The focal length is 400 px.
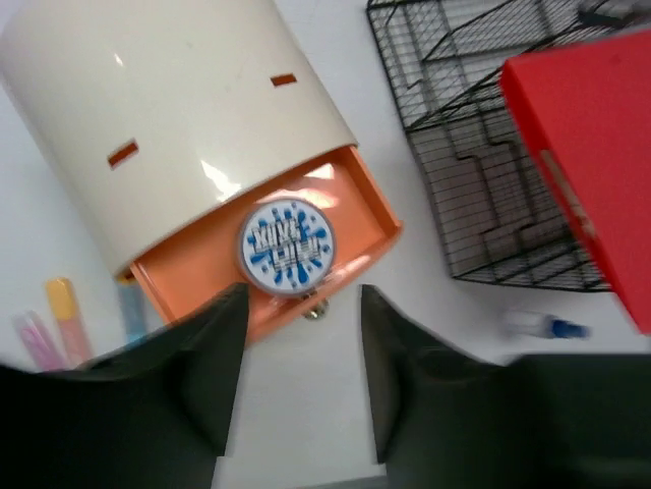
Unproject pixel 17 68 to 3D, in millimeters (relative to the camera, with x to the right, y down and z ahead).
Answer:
(-195, -116, 256)

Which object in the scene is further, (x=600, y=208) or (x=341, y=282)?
(x=600, y=208)

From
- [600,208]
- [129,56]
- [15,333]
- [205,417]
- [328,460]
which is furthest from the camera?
[328,460]

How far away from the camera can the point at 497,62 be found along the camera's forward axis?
0.595 meters

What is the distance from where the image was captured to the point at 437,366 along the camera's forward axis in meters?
0.073

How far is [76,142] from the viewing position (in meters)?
0.248

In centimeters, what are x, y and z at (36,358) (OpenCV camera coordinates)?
(-30.1, 11.7, 42.1)

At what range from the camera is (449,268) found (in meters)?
0.558

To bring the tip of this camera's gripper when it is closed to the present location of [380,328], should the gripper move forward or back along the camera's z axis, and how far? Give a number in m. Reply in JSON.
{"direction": "back", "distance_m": 0.051}

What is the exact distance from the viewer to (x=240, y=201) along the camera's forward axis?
307 millimetres

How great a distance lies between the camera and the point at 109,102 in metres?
0.239

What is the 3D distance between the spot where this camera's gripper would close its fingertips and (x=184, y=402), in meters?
0.076

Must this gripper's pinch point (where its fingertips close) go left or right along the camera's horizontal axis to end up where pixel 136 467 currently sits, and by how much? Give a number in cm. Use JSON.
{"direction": "left", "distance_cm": 2.4}

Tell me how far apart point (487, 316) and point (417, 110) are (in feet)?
1.014

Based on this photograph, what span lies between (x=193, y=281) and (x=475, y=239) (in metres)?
0.417

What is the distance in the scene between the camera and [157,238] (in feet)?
0.793

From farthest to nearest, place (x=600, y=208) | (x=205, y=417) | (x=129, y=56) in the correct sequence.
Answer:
(x=600, y=208) > (x=129, y=56) > (x=205, y=417)

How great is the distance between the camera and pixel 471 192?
571 mm

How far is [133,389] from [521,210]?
633 mm

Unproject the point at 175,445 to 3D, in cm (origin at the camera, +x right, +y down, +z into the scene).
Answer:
(-2.6, 3.7, 7.3)

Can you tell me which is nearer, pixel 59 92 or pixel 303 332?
pixel 59 92

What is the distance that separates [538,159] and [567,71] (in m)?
0.082

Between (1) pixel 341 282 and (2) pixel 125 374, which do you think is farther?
(1) pixel 341 282

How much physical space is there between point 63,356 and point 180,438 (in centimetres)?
44.5

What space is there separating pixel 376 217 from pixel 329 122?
0.324ft

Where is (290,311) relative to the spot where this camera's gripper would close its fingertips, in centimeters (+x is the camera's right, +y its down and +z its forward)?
(-1.2, 2.4, 10.7)

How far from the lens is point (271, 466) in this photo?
1.599ft
